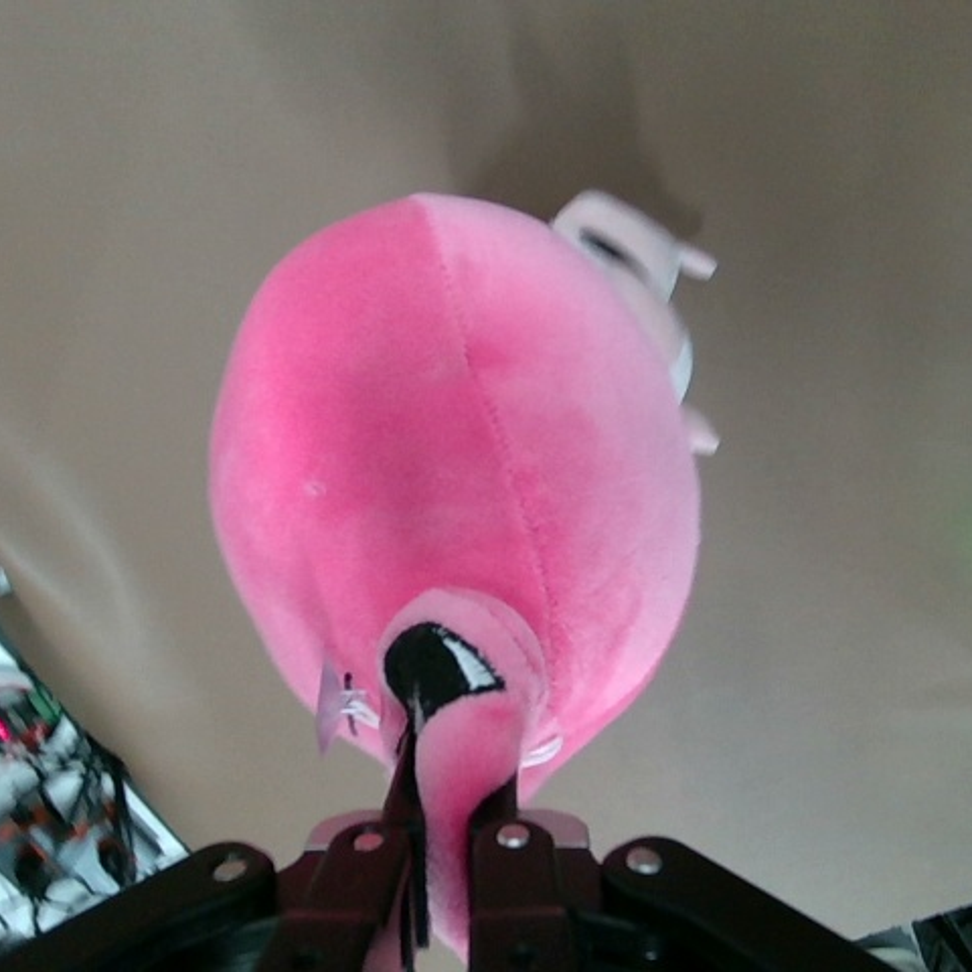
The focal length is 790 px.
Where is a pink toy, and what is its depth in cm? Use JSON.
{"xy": [454, 491], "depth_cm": 15.3}
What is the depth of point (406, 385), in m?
0.159
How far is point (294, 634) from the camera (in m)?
0.161
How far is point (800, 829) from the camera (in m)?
1.028
